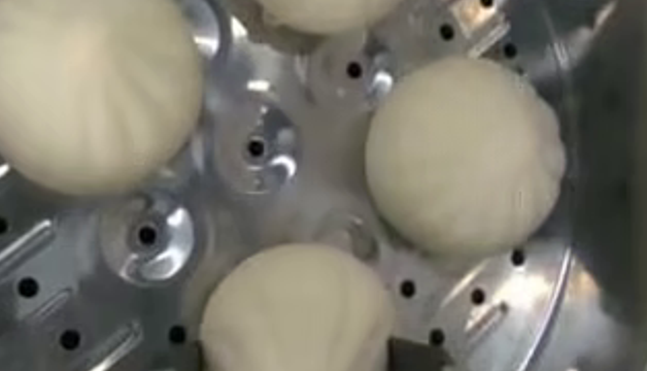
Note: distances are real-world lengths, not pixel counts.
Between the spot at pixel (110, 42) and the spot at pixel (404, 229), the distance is 11.7 centimetres.
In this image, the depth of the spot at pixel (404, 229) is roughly 24.0 centimetres.
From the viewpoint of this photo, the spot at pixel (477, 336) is 26.8 centimetres away.
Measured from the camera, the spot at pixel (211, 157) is 23.1 centimetres away.
